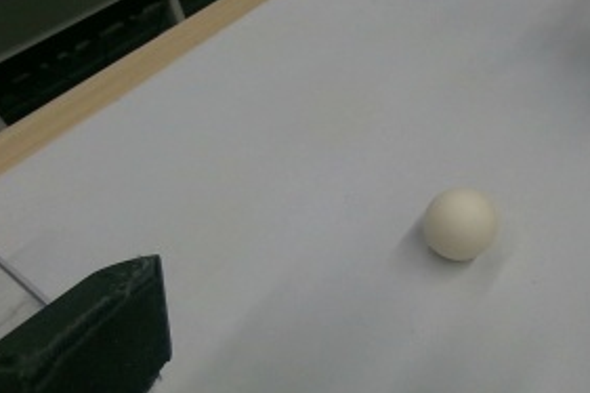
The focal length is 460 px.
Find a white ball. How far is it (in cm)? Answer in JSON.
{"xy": [460, 225], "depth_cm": 24.0}
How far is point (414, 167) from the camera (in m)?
0.317
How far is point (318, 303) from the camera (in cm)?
25.8
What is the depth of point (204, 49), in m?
0.444
